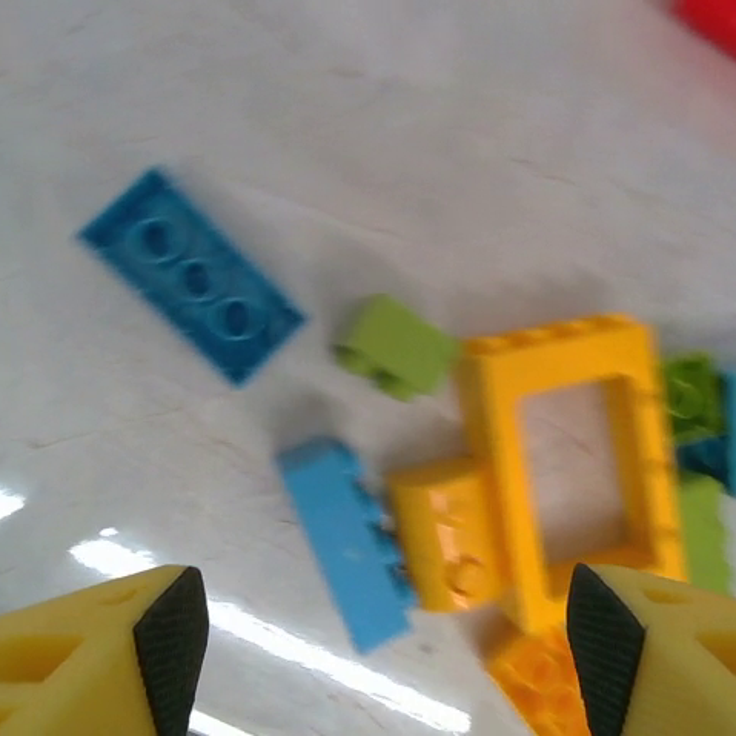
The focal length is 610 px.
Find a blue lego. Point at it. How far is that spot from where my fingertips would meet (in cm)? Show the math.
Where the fingertips would meet: pixel (388, 597), depth ≈ 9.3 cm
Blue lego: pixel (151, 235), depth ≈ 17.6 cm
Ahead = object depth - fingertip depth = 17.6 - 9.3 = 8.3 cm
Right of the fingertips ≈ -6.8 cm
Down from the fingertips ≈ -7.4 cm
Total distance = sqrt(ahead^2 + right^2 + down^2) = sqrt(8.3^2 + (-6.8)^2 + (-7.4)^2) = 13.0 cm
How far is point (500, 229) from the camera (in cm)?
22.5
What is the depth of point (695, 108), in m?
0.245
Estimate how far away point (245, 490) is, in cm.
20.6
